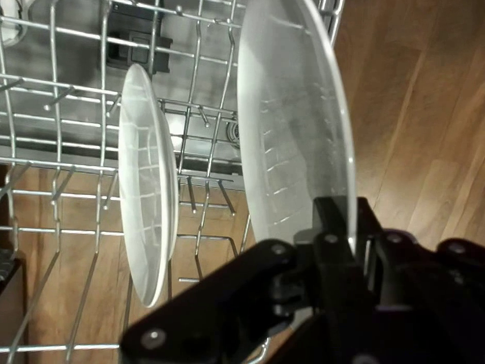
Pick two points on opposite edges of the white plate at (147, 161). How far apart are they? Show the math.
Physical size ≈ 17.2 cm
Opposite edges: (141, 67), (155, 301)
Apparent size = √((155 − 141)² + (301 − 67)²) = 234 px
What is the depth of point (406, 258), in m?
0.117
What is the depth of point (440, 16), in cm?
104.4
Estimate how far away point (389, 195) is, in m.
1.226
